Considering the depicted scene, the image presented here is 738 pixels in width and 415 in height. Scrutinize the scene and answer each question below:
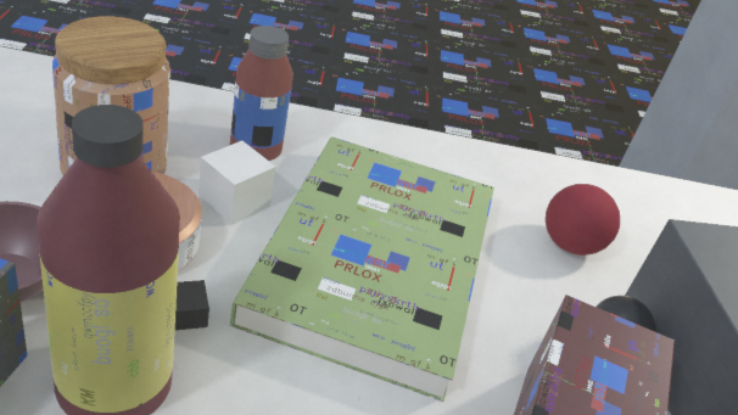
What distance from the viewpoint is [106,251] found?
1.070 ft

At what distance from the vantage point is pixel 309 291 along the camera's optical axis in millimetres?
483

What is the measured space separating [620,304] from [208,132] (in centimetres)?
35.8

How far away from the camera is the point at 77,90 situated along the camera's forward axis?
19.06 inches

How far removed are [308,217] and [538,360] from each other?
191 mm

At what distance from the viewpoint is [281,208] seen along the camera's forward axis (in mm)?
576

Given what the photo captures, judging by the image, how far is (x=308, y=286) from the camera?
0.486 metres

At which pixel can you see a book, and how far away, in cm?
[372, 268], 51.2 cm

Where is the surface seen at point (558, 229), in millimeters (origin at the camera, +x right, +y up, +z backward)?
(146, -17, -578)

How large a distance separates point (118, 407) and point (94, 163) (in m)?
0.151

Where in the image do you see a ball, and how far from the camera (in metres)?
(582, 219), 0.565 metres

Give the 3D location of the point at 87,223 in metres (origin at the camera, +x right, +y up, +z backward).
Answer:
(-0.125, -0.007, -0.323)

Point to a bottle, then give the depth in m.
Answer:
(110, 274), 0.331 m

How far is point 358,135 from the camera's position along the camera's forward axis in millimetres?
676

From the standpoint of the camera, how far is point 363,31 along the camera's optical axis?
2662 mm

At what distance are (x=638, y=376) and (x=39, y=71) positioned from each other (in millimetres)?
553

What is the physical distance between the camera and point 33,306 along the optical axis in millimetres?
458
